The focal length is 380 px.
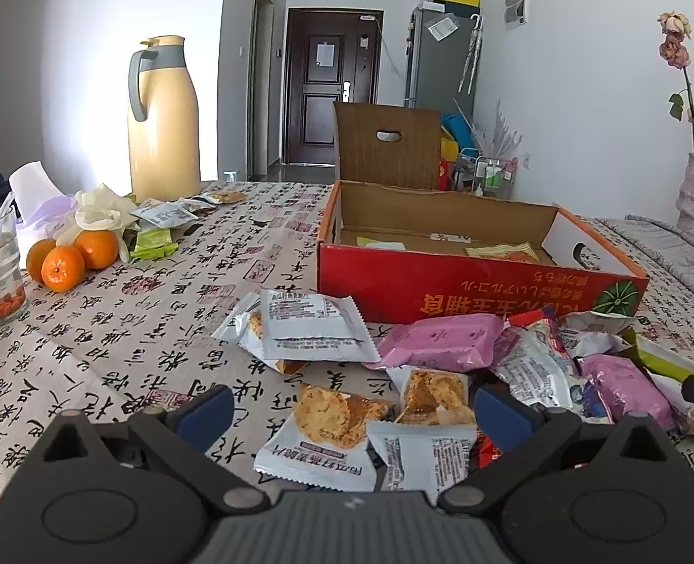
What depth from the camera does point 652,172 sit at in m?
0.864

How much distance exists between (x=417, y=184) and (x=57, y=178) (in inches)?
128.49

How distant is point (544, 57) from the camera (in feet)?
4.970

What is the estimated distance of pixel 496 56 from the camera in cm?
220.5

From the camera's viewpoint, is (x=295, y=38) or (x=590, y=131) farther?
(x=295, y=38)

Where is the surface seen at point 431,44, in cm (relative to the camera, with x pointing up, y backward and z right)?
(191.9, -256.1, 66.5)

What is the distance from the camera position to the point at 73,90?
2.258 meters

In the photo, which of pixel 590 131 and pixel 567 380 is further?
pixel 590 131

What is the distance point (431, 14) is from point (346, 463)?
325.7cm

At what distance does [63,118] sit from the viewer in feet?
7.750

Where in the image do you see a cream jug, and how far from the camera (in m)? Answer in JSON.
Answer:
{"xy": [164, 121], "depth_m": 0.549}

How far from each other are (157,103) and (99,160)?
2787 millimetres

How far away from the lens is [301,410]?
20.9cm

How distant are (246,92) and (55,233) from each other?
3.261 m

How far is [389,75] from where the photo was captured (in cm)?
418.2

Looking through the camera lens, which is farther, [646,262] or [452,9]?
[452,9]

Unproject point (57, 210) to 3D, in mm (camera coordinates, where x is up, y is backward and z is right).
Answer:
(98, -386, -384)

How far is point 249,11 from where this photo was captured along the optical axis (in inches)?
104.88
